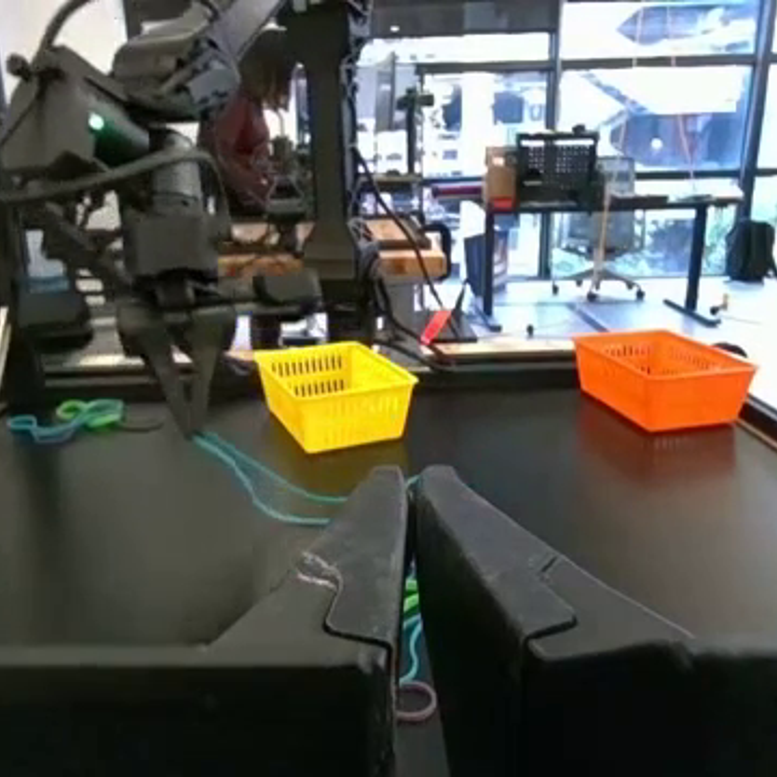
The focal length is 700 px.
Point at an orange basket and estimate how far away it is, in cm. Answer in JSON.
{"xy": [670, 380], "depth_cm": 62.1}
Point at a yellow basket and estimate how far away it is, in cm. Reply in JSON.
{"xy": [329, 419], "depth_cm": 60.1}
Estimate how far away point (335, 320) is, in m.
0.768
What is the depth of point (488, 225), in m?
3.481
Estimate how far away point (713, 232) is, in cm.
377.9
